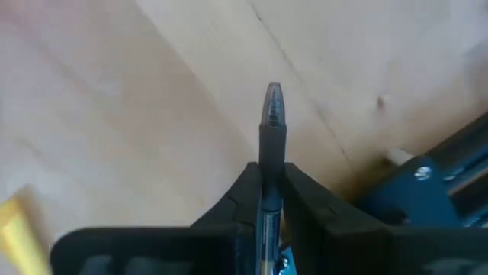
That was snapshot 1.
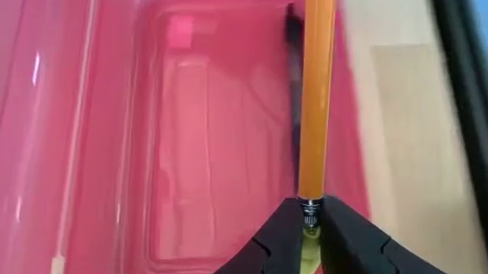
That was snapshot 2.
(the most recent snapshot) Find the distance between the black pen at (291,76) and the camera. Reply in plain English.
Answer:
Its depth is about 22.6 cm.
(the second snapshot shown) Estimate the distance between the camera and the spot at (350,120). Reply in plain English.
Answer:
The spot at (350,120) sits about 21.7 cm away.
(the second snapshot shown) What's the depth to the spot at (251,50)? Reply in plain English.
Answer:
About 23.6 cm.
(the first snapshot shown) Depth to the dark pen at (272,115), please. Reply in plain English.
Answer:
9.4 cm from the camera.
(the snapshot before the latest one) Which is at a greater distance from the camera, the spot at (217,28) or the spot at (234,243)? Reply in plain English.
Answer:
It would be the spot at (217,28).
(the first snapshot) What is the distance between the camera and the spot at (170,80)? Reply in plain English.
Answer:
13.1 cm.
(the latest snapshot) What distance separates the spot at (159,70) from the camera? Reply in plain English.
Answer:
Close to 23.1 cm.
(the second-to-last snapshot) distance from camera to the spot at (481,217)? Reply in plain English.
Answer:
17.9 cm, roughly.
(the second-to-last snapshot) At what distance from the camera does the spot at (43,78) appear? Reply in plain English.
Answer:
Estimated at 12.0 cm.
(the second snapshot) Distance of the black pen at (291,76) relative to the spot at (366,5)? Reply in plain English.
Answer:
I'd say 8.4 cm.
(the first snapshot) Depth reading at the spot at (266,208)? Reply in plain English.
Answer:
Roughly 9.7 cm from the viewpoint.
